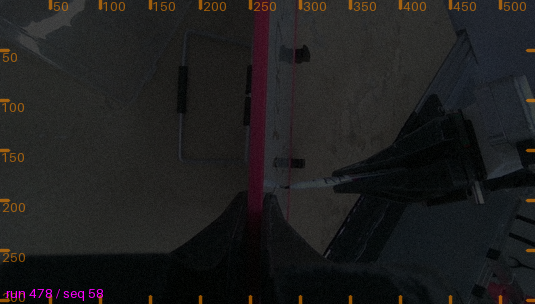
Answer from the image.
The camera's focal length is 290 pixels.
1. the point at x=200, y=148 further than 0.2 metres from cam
Yes.
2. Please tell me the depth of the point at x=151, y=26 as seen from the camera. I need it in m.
0.311 metres.
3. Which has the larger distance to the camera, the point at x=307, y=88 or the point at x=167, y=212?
The point at x=307, y=88.
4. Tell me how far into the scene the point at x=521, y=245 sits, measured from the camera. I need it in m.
2.008 metres.
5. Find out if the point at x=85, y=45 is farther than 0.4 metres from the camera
No.
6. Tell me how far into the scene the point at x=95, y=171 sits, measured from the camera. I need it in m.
0.292 metres.
